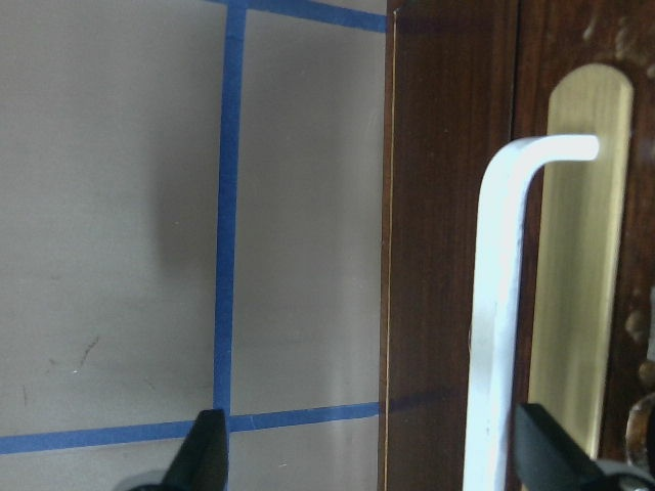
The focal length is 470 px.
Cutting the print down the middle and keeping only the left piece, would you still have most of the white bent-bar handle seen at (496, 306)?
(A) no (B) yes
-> A
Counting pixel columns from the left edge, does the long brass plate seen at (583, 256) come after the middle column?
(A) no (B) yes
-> B
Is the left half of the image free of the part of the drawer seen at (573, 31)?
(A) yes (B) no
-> A
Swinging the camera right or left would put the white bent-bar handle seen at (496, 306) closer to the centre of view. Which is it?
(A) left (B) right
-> B
